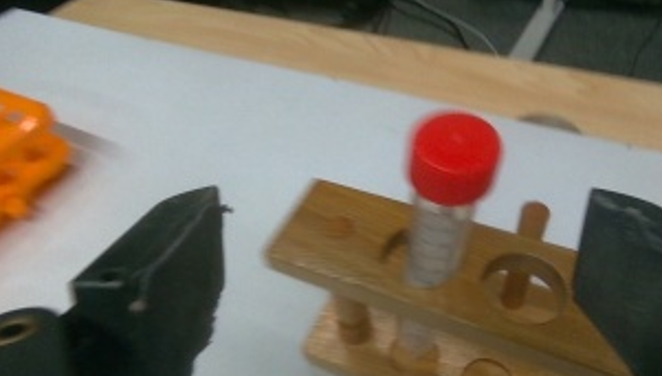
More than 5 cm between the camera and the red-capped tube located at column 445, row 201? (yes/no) yes
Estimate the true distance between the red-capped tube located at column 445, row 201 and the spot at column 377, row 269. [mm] roughly 40 mm
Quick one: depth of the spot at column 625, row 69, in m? 1.286 m.
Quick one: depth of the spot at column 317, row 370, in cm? 20.8 cm.
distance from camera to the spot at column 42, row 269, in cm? It's about 26.9 cm away.
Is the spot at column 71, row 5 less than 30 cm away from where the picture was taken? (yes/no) no
